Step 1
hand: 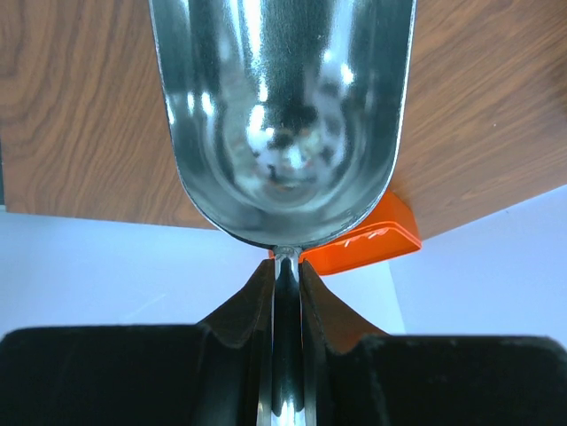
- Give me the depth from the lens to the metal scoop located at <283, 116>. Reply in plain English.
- The metal scoop located at <283, 116> is at a depth of 102 millimetres.
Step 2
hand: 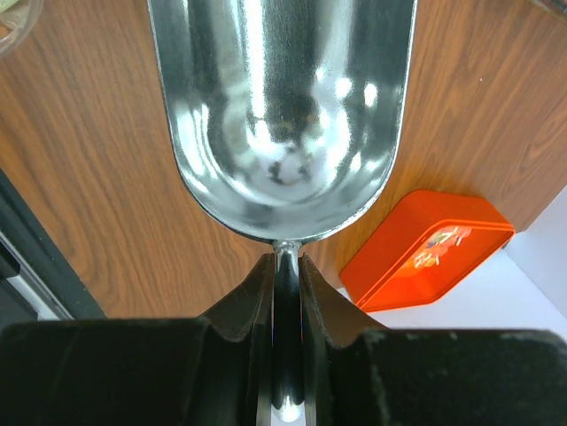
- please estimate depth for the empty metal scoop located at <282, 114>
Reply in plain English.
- From the viewpoint of this photo, the empty metal scoop located at <282, 114> is 98 millimetres away.
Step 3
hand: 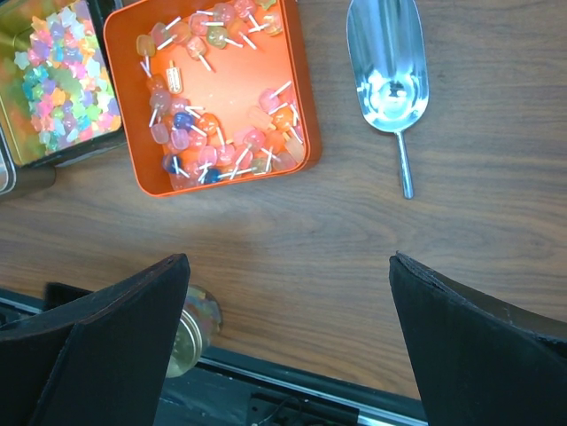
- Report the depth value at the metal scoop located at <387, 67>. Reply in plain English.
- In this image, the depth of the metal scoop located at <387, 67> is roughly 289 millimetres.
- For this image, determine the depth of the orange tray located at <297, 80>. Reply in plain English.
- Relative to the camera, the orange tray located at <297, 80> sits at a depth of 299 millimetres.
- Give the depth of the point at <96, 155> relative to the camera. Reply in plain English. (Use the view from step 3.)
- Along the camera's viewing axis, the point at <96, 155> is 438 millimetres out.
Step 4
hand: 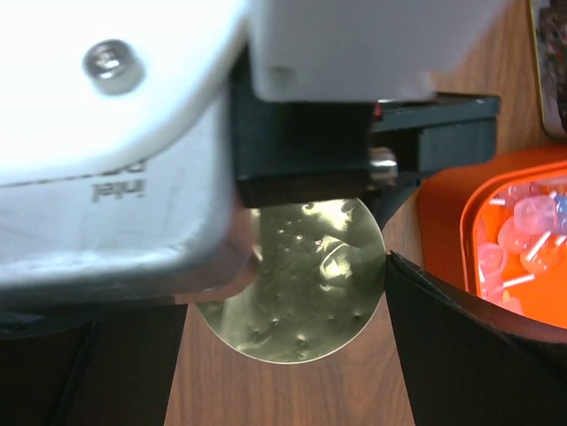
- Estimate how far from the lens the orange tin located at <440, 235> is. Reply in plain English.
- Looking through the camera, the orange tin located at <440, 235> is about 181 millimetres away.
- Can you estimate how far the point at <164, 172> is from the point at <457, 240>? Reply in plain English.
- Between the point at <457, 240> and the point at <164, 172>, the distance is 155 millimetres.
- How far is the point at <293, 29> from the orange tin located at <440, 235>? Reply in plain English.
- The vector from the point at <293, 29> to the orange tin located at <440, 235> has a length of 174 millimetres.
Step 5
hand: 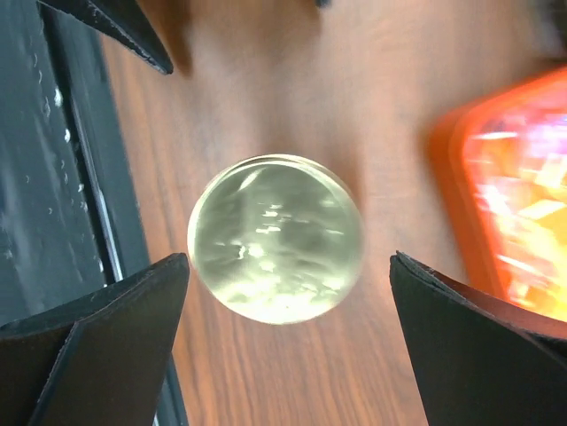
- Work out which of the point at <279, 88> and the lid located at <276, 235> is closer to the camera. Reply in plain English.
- Of the point at <279, 88> and the lid located at <276, 235>, the camera is closer to the lid located at <276, 235>.
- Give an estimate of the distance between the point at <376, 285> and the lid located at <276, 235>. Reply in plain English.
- The distance of the point at <376, 285> from the lid located at <276, 235> is about 116 millimetres.
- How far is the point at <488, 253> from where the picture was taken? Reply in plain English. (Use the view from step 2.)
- Relative to the camera, the point at <488, 253> sits at a depth of 503 millimetres.
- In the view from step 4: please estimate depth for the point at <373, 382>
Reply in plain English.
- The range from the camera to the point at <373, 382> is 237 millimetres.
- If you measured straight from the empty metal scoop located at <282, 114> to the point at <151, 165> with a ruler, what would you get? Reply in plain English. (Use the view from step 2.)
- As the crow flies, the empty metal scoop located at <282, 114> to the point at <151, 165> is 196 millimetres.
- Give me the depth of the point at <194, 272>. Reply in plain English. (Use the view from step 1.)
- Seen from the camera, the point at <194, 272> lies at a depth of 516 millimetres.
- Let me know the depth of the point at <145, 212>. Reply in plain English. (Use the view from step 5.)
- In camera coordinates, the point at <145, 212> has a depth of 236 millimetres.
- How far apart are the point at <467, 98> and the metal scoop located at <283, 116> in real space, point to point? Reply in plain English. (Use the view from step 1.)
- From the point at <467, 98> to the metal scoop located at <283, 116> it is 263 millimetres.
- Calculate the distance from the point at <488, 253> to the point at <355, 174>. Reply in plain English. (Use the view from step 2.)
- distance from the point at <488, 253> to the point at <355, 174> is roughly 485 millimetres
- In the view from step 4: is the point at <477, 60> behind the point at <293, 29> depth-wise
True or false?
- True
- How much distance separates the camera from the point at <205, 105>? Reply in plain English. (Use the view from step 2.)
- The scene depth at the point at <205, 105> is 98 millimetres.
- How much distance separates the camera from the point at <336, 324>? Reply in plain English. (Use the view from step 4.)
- The depth of the point at <336, 324> is 143 millimetres.
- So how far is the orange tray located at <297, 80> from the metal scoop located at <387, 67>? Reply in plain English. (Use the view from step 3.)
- Measured point to point, the orange tray located at <297, 80> and the metal scoop located at <387, 67> are 76 millimetres apart.
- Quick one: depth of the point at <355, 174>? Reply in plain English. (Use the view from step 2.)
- The point at <355, 174> sits 105 millimetres from the camera.
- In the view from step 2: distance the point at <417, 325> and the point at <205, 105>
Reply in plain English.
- The vector from the point at <417, 325> to the point at <205, 105> has a length of 571 millimetres.
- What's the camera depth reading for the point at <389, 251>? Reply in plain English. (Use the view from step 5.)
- The point at <389, 251> has a depth from the camera of 233 millimetres.
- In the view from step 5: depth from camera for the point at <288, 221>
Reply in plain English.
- The distance from the camera to the point at <288, 221> is 149 millimetres.
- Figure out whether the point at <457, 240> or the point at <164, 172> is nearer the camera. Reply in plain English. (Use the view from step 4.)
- Between the point at <164, 172> and the point at <457, 240>, the one closer to the camera is the point at <164, 172>.
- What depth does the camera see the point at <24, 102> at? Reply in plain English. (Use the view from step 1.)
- The point at <24, 102> is at a depth of 230 millimetres.
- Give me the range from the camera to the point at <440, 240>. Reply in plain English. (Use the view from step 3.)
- The distance between the lens and the point at <440, 240> is 340 millimetres.
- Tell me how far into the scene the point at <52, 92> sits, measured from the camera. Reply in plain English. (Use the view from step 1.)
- The distance between the lens and the point at <52, 92> is 226 millimetres.
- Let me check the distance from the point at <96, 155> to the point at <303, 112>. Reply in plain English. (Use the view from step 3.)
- In the real scene, the point at <96, 155> and the point at <303, 112> are separated by 290 millimetres, point to point.
